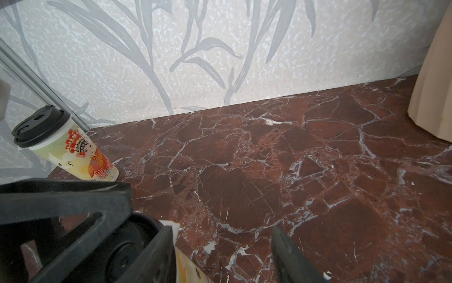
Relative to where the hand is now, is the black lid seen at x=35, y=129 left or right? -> Left.
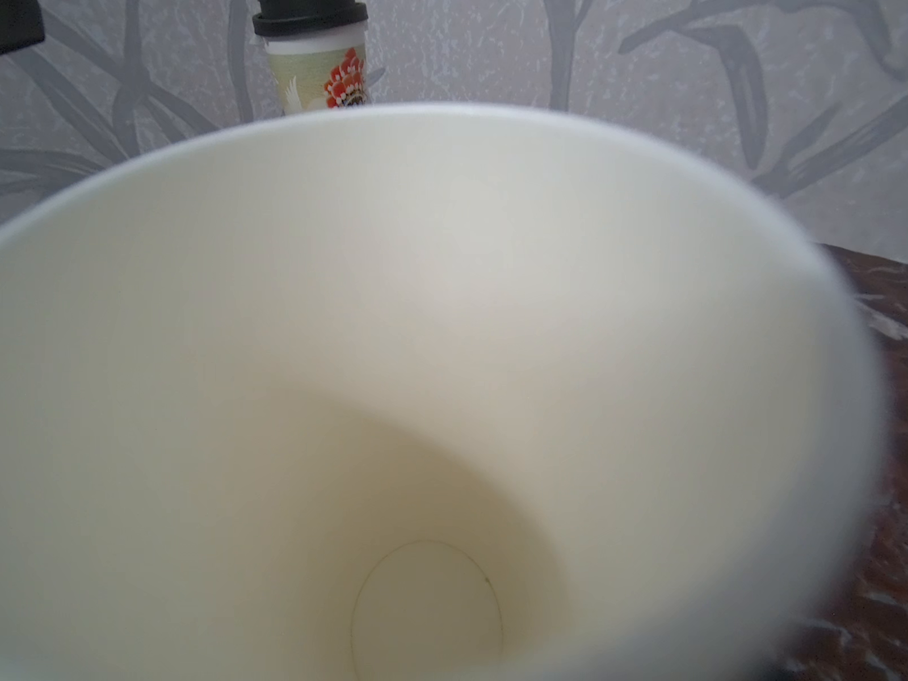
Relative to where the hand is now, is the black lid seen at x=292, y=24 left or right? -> Left.
